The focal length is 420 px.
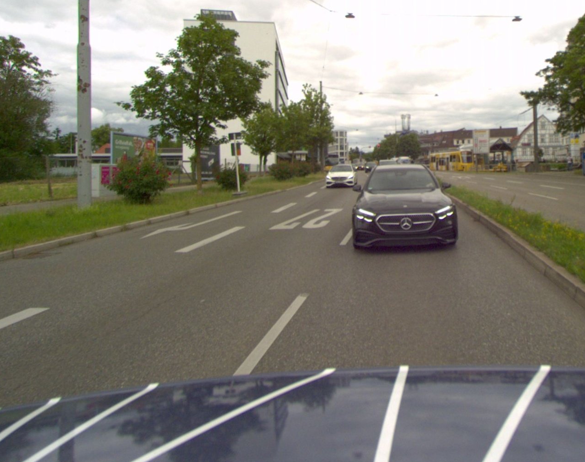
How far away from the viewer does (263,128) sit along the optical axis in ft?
161

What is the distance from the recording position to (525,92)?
31.9 meters

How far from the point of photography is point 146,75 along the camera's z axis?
1836cm

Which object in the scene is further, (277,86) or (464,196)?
(277,86)

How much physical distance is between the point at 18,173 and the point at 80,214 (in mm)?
40774

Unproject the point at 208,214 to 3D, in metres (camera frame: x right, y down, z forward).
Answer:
(-2.62, -0.64, 15.79)

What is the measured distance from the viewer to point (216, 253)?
9.15 meters

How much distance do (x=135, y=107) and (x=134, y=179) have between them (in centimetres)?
663

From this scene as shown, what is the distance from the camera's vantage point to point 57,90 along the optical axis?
5156 centimetres

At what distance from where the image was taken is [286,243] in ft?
31.6

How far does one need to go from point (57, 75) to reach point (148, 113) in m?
40.3

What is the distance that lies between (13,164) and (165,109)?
34.0 metres

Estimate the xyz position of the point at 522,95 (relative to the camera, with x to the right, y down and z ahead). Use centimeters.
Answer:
(2027, -1168, 3215)

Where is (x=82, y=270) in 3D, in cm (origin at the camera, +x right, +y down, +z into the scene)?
(-335, 58, 859)

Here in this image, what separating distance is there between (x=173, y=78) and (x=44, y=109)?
34.2 meters

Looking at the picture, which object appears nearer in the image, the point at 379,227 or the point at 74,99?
the point at 379,227

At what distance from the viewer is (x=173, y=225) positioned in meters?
14.3

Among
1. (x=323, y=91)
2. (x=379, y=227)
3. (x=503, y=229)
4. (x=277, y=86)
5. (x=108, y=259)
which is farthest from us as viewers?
(x=277, y=86)

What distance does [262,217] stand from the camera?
555 inches

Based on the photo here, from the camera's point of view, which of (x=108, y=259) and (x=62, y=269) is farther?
(x=108, y=259)

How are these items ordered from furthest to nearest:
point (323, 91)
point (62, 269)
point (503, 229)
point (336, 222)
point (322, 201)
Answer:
point (323, 91)
point (322, 201)
point (336, 222)
point (62, 269)
point (503, 229)

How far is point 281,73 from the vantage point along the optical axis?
2680 inches

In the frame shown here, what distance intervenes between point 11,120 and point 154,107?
32.8 metres
